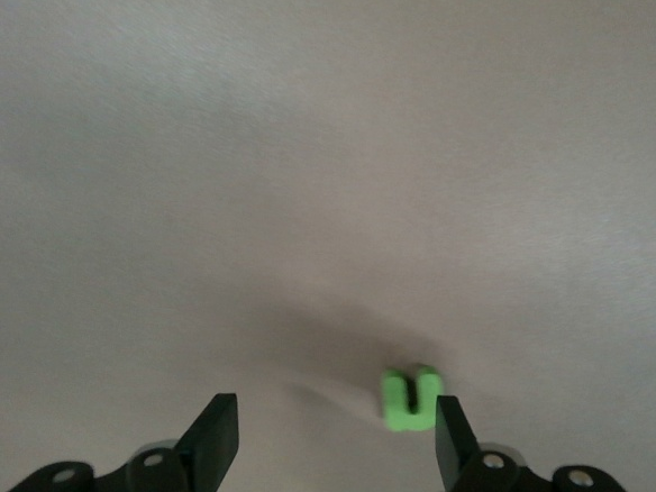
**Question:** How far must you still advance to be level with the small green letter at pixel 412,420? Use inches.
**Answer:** 0.5 inches

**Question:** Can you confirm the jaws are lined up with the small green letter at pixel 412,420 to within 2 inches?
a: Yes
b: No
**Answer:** a: Yes

